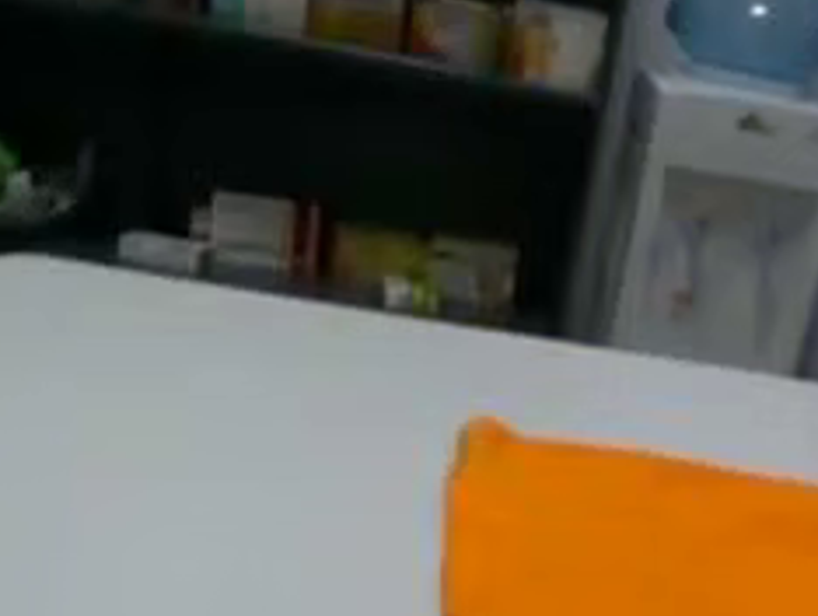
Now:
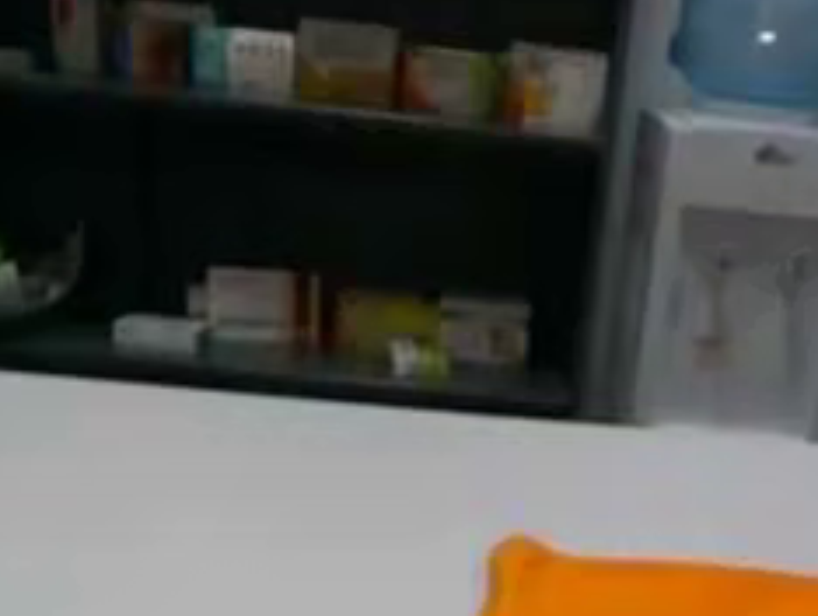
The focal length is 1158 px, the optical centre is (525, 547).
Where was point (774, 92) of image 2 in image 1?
[763, 64]
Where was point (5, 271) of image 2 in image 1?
[18, 179]
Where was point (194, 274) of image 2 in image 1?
[199, 197]
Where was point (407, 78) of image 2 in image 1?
[414, 23]
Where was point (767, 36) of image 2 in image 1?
[759, 9]
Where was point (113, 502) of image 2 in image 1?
[147, 368]
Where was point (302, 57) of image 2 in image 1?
out of view
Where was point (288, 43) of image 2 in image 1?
out of view
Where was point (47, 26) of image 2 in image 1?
out of view
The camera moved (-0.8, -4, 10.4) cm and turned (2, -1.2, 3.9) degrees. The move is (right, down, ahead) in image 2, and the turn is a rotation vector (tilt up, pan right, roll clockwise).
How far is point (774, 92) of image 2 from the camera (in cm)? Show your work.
Same point in image 1: (763, 64)
Lens distortion: small
Without the rotation = (763, 64) rotated by (-2, 1.2, -3.9) degrees = (753, 93)
Shift in x = 753 - 774 = -21 px
Pixels from centre = 753 - 525 = 228 px
Depth = (focal length · move right - pixels from centre · move ahead) / shift = (1158 · (-0.8) - 228 · 10.4) / (-21) = (-926.4 - 2371.2) / (-21) = -3297.6 / (-21) = 157.0 cm
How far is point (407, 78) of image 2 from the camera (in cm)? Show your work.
Same point in image 1: (414, 23)
Lens distortion: small
Without the rotation = (414, 23) rotated by (-2, 1.2, -3.9) degrees = (406, 80)
Shift in y = 80 - 78 = 2 px, too small to triangulate
Estimated depth ≈ 172.4 cm
